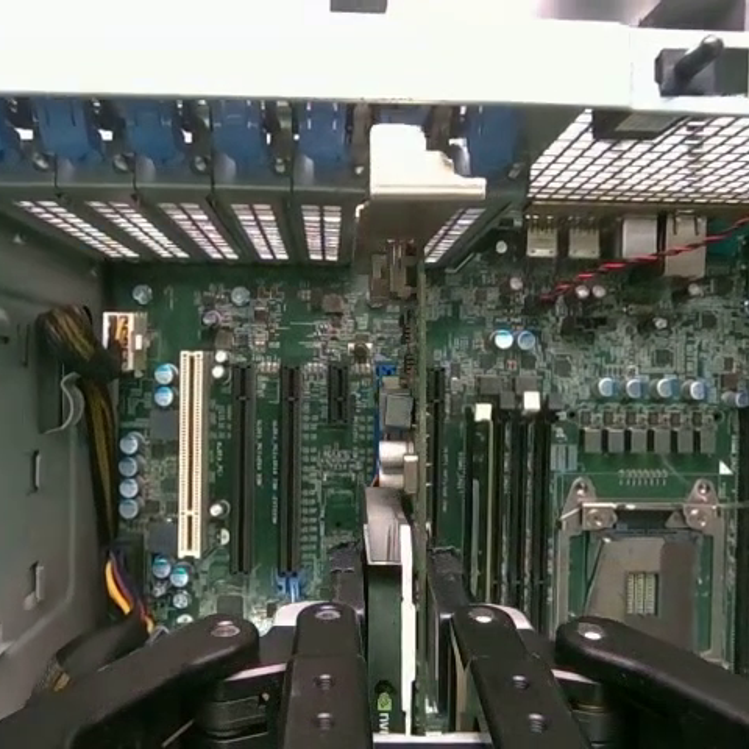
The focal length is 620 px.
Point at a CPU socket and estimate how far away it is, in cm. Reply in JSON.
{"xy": [635, 578], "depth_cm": 27.1}
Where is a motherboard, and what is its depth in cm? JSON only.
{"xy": [322, 468], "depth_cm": 26.7}
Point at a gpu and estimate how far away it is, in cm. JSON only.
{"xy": [392, 578], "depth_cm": 13.6}
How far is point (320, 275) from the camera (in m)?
0.267
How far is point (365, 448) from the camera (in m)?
0.267
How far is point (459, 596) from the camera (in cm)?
12.1
